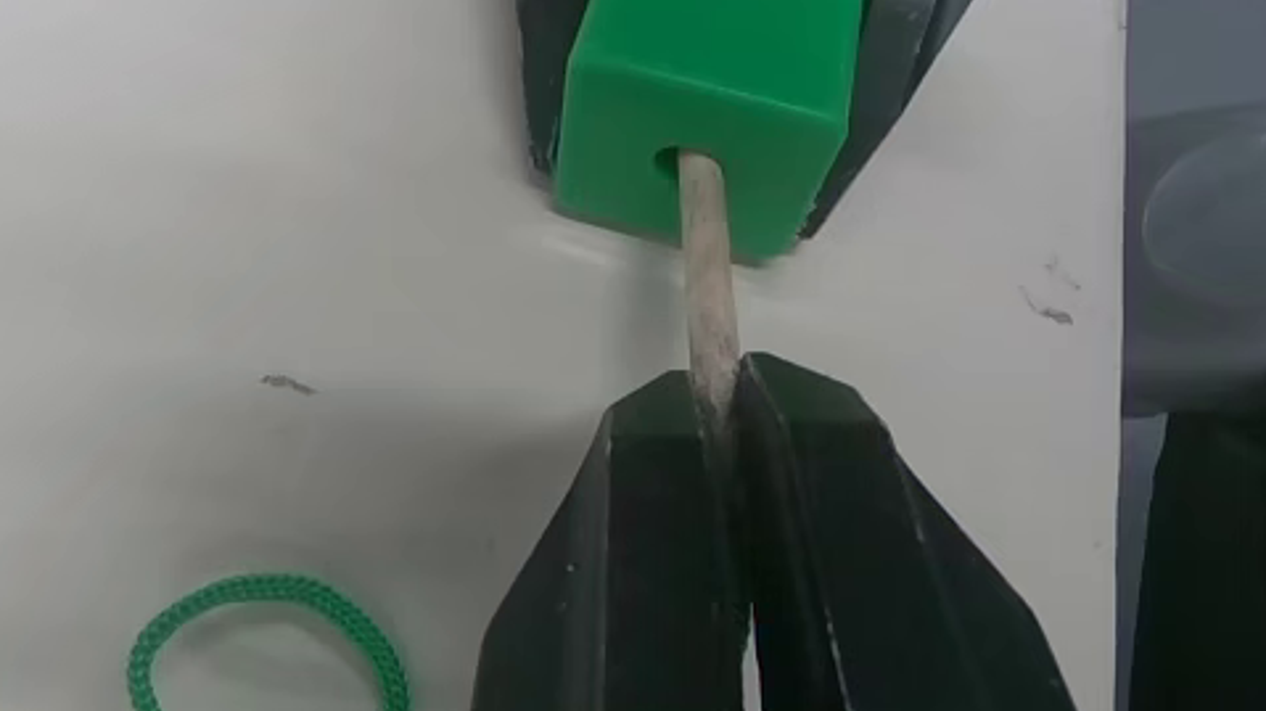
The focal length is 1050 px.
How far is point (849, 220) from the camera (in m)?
0.137
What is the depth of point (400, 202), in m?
0.128
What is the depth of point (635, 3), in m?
0.110
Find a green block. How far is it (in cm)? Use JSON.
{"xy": [717, 40], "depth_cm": 10.9}
